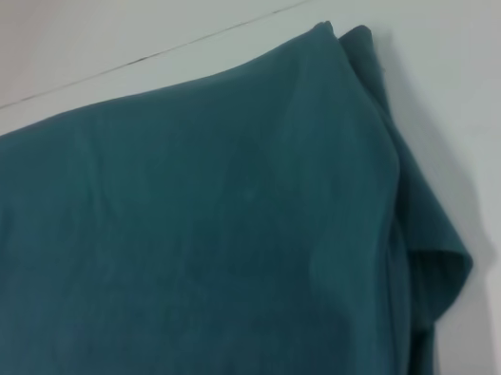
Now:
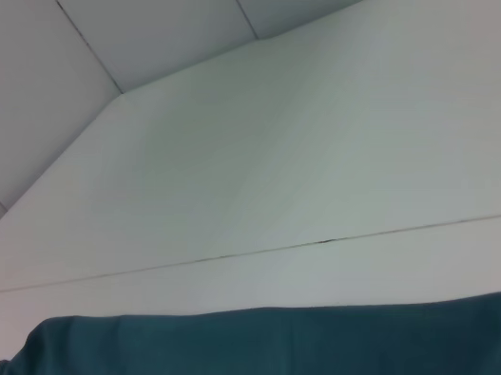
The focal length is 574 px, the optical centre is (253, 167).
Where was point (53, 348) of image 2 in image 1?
out of view
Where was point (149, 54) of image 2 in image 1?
out of view
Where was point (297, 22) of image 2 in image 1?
out of view
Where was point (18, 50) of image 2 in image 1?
out of view
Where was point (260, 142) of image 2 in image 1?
out of view
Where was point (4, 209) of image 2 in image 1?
out of view
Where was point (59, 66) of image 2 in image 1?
out of view
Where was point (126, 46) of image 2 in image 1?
out of view
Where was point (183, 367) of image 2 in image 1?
out of view
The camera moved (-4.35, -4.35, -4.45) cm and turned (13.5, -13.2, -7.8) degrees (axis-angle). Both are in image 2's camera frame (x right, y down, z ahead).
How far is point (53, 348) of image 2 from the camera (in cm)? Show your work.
Match in image 1: out of view, so can't triangulate
Estimated depth ≈ 55.4 cm
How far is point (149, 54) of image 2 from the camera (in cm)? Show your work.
Match in image 1: out of view, so can't triangulate
Estimated depth ≈ 120.6 cm
